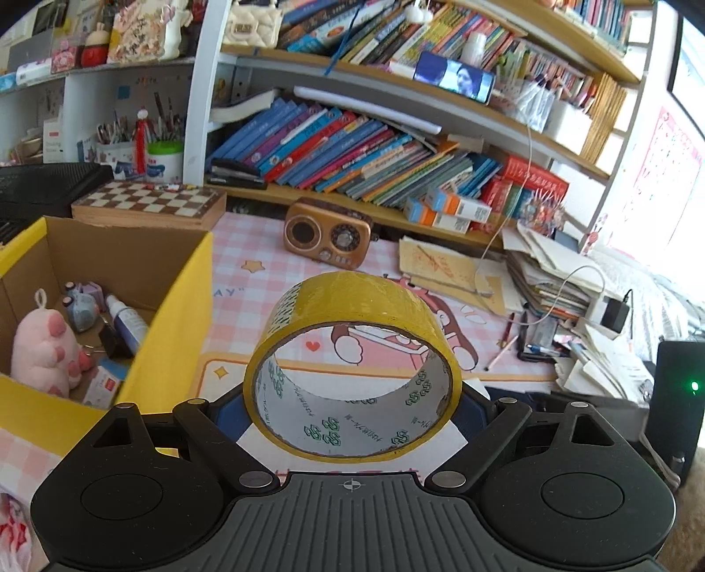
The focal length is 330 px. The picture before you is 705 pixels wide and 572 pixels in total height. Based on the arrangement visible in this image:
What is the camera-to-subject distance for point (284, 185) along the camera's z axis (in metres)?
0.663

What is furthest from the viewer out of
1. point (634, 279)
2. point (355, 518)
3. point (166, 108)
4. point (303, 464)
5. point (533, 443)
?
point (634, 279)

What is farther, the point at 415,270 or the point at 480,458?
the point at 415,270

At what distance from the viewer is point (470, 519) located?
0.154 ft

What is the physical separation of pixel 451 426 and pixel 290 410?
0.250 metres

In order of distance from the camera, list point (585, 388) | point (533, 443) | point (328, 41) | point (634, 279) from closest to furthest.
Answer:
point (533, 443) < point (585, 388) < point (328, 41) < point (634, 279)

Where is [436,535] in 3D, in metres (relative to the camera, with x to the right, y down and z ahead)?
(0.014, 0.039, 0.044)

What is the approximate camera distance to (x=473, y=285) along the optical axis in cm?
57.9

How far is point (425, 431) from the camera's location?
0.121m

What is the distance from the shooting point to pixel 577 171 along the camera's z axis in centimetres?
73.5

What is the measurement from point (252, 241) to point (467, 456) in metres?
0.519

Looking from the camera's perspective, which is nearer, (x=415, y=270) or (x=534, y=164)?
(x=415, y=270)

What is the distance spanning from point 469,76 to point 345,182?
34.6cm

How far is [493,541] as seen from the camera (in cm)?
4.1

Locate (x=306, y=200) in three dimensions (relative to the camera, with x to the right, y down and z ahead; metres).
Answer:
(-0.074, -0.161, 0.492)

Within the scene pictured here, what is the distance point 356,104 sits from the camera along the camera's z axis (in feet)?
1.812

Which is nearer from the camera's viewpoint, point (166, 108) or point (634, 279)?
point (166, 108)

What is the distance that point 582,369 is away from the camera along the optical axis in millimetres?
386

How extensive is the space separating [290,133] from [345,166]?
13.6 centimetres

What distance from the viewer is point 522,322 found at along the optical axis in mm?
533

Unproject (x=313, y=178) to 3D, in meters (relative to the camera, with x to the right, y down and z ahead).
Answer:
(-0.086, -0.266, 0.660)

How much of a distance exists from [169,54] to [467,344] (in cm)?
71.7

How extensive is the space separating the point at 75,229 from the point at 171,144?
0.443m
